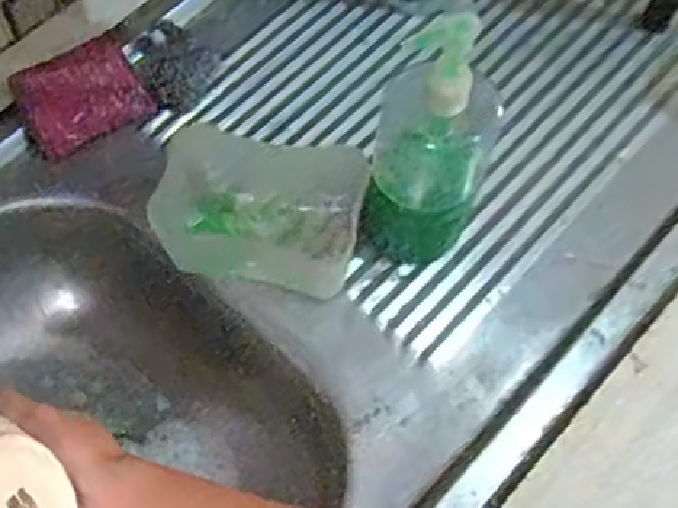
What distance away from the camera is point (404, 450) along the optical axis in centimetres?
54.0

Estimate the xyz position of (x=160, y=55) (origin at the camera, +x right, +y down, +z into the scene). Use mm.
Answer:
(-145, -160, 652)

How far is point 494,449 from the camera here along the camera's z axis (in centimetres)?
53.4

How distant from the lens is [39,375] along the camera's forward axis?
0.68m

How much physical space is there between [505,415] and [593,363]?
65mm

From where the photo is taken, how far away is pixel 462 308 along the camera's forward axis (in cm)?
59.0

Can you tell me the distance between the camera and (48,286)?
0.67 meters

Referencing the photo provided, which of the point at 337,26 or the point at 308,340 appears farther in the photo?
the point at 337,26

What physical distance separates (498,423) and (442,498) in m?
0.07

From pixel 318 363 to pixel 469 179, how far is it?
15.5 centimetres

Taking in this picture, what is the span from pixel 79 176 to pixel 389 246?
0.24m

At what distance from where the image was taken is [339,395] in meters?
0.55

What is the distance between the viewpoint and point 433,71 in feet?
1.55

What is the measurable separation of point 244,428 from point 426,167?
0.25m

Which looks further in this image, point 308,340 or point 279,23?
point 279,23

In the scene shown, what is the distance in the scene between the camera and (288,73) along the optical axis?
0.72 metres

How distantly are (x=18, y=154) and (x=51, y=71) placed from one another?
0.07 metres

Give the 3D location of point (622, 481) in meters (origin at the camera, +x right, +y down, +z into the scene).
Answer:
(0.169, 0.139, 0.535)

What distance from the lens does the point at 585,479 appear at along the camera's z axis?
52.8 cm

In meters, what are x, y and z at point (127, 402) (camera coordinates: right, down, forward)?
(-0.182, 0.127, 0.683)
